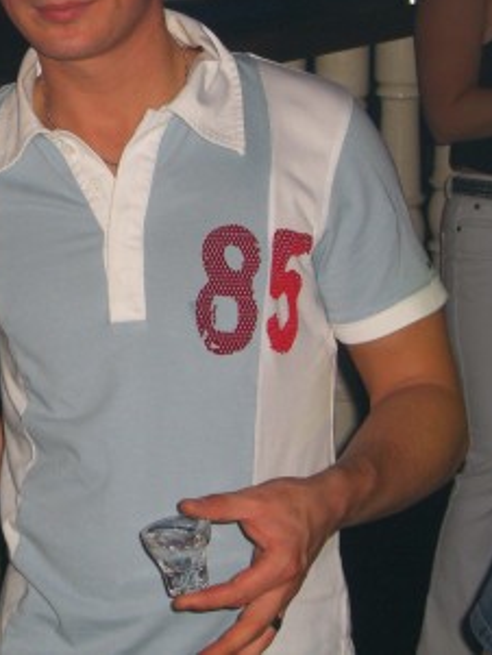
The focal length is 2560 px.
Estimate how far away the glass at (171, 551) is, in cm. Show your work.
Edge pixels: (175, 515), (175, 599)
Actual size ≈ 6.4 cm
Size in the image = 599 - 515 = 84 px
Distance from the camera = focal length * actual size / size in the image = 2560 * 6.4 / 84 = 195.0 cm
